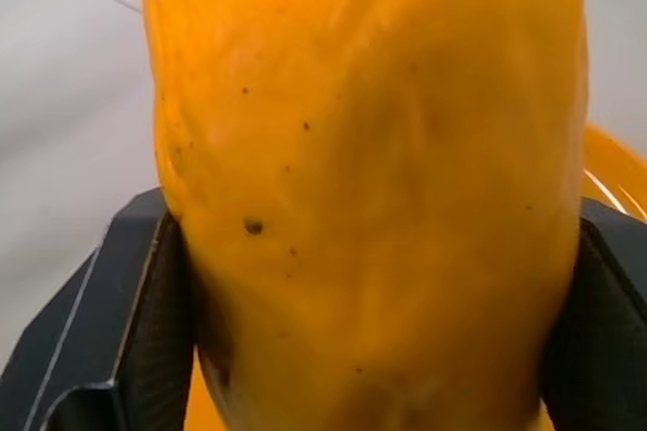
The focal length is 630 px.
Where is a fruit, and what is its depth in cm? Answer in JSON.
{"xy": [363, 150], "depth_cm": 5.7}
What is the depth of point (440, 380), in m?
0.063
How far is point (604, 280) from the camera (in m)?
0.065
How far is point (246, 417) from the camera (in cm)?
7.5
